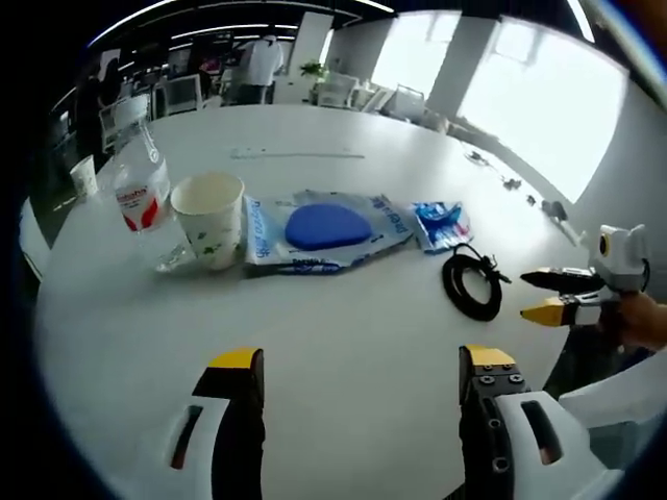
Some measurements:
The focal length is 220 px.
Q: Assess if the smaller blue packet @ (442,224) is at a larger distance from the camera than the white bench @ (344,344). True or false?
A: true
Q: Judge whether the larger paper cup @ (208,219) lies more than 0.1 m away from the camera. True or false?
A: true
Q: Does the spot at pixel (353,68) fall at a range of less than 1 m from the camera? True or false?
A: false
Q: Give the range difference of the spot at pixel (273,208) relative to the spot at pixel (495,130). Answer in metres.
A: -1.507 m
